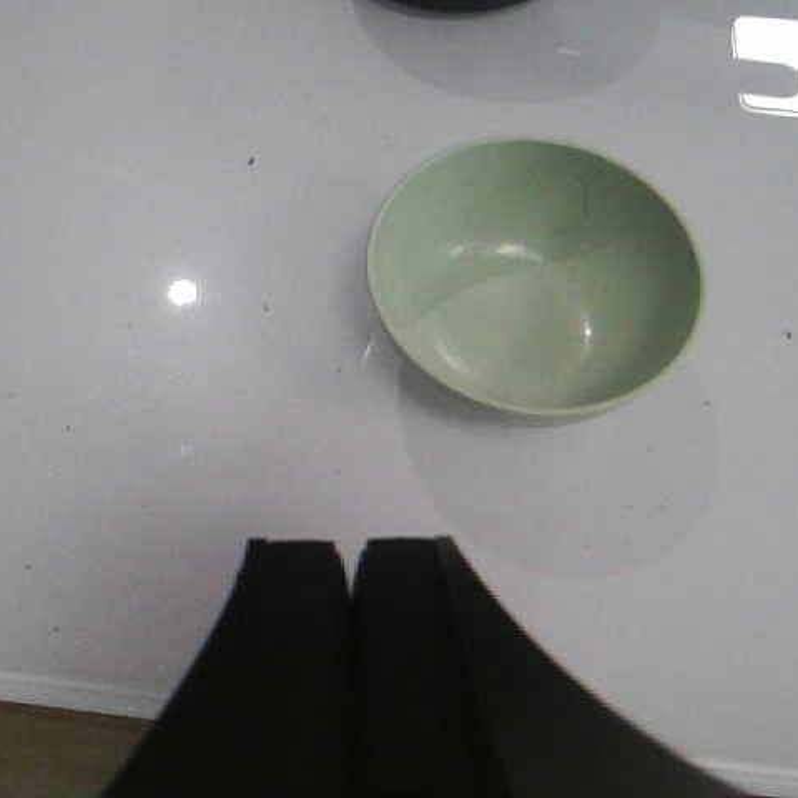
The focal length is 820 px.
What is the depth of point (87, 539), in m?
0.340
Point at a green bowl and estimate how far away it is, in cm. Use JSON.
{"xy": [534, 273], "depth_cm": 40.1}
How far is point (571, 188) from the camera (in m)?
0.375
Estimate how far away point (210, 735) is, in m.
0.077
